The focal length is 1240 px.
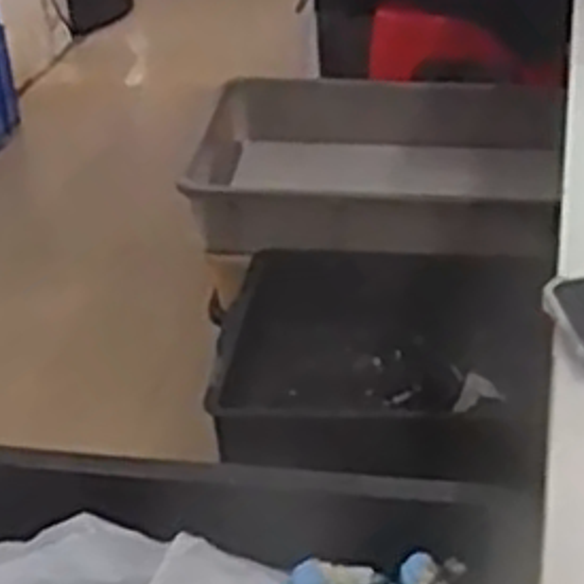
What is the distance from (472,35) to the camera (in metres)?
1.846

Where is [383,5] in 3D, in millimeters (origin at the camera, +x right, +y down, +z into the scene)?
(140, -439, 1883)

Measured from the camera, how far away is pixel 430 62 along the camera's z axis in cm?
186.0

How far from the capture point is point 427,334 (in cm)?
143.2

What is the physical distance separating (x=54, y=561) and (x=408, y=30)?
1249 millimetres

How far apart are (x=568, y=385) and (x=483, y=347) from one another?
813 mm

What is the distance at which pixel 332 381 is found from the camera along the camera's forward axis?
1.409m

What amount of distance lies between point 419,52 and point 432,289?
56.3 centimetres

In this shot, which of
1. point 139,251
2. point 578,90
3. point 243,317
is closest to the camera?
point 578,90

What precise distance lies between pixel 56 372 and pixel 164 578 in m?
1.302

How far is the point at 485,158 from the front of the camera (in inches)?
66.52

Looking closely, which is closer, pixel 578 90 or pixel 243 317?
pixel 578 90

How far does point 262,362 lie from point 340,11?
0.832 meters

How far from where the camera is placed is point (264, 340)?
1452mm

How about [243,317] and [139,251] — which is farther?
[139,251]

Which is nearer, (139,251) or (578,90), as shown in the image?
(578,90)

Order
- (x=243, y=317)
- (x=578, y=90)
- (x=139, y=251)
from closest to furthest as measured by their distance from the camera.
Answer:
(x=578, y=90) < (x=243, y=317) < (x=139, y=251)

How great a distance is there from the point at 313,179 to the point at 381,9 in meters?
0.334

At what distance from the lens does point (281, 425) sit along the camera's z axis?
1.248 metres

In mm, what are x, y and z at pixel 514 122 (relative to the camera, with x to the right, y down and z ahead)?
(305, -233, 1675)

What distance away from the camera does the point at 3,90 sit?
2653 mm

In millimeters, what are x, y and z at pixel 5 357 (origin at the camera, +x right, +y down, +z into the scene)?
(-471, 108, 2100)

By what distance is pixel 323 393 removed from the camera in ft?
4.601
